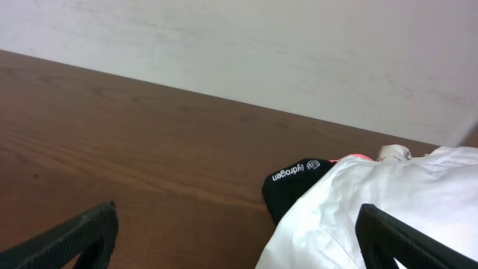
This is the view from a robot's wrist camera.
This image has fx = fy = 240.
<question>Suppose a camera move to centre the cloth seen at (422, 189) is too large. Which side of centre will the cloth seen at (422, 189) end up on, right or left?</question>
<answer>Left.</answer>
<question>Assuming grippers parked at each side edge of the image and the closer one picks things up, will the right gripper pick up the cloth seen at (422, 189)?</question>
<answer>Yes.</answer>
